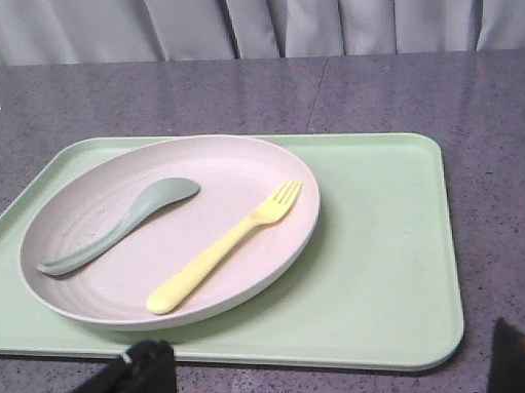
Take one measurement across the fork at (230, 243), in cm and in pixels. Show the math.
Actual size ≈ 15.6 cm
Opposite edges: (150, 311), (301, 184)
Size in the image = sqrt((301 - 150)^2 + (311 - 184)^2) = 197 px
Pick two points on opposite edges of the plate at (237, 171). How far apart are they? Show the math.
Actual size ≈ 21.6 cm
Opposite edges: (25, 282), (316, 185)
Size in the image = sqrt((316 - 25)^2 + (282 - 185)^2) = 307 px
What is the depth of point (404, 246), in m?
0.381
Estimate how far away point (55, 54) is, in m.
0.751
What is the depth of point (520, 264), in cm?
36.0
